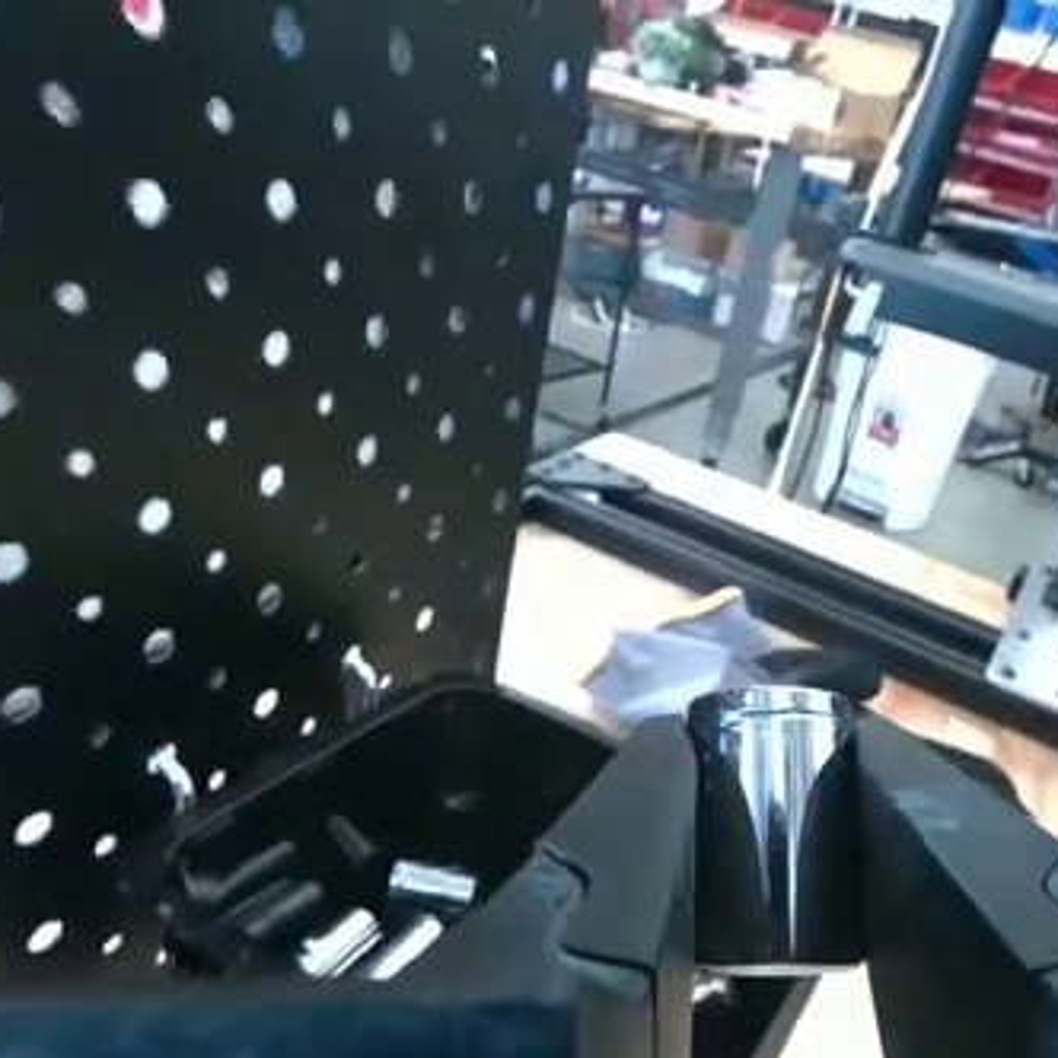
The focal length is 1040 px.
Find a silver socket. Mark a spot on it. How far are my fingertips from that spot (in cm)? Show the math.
Where the fingertips would meet: pixel (774, 765), depth ≈ 11.0 cm
Silver socket: pixel (766, 836), depth ≈ 8.9 cm
Ahead = object depth − fingertip depth = 8.9 − 11.0 = -2.1 cm
Right of the fingertips ≈ -0.2 cm
Down from the fingertips ≈ 0.3 cm
Distance = √(ahead² + right² + down²) = √((-2.1)² + (-0.2)² + 0.3²) = 2.1 cm
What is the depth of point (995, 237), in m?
1.059
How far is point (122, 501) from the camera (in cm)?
16.1
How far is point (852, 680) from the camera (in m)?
0.507
